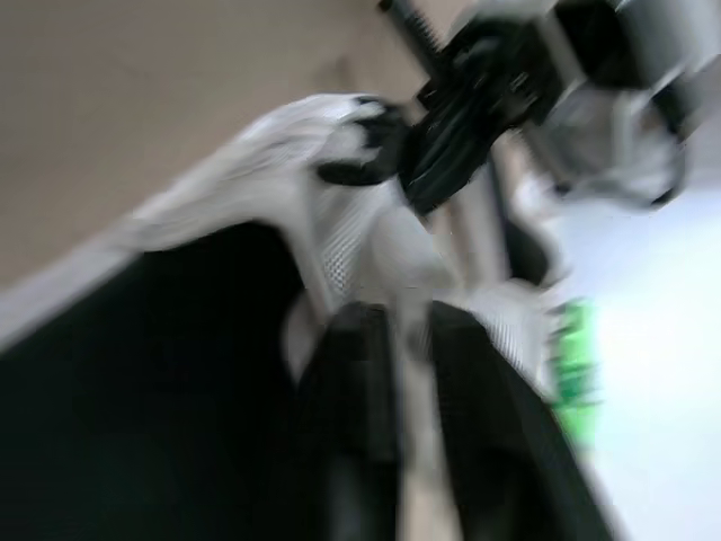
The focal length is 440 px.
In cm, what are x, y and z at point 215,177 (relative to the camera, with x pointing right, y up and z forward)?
(-4.7, 3.0, 14.4)

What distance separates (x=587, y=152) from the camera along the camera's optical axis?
0.613 ft

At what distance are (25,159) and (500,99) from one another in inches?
6.26

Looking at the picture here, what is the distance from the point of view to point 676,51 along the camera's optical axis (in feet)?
0.49

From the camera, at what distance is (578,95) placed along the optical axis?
0.555 ft

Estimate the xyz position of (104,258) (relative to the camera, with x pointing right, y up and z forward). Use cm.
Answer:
(-7.1, 0.3, 12.3)

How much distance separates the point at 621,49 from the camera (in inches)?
6.05

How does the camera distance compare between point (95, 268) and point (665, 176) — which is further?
point (665, 176)

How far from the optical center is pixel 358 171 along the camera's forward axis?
139 mm

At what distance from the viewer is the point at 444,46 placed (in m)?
0.20

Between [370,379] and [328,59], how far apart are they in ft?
0.67

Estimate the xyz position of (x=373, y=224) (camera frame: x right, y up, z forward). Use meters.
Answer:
(0.004, 0.013, 0.128)

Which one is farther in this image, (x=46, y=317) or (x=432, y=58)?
(x=432, y=58)

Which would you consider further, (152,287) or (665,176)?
(665,176)

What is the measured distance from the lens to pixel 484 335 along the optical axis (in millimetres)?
81

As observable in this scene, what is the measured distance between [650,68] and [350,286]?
0.13m

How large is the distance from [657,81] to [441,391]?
6.03 inches

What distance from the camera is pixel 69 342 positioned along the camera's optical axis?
118 mm

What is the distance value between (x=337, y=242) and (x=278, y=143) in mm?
53

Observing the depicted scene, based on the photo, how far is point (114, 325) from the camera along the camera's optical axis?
0.13m

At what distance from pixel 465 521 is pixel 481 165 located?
149 millimetres
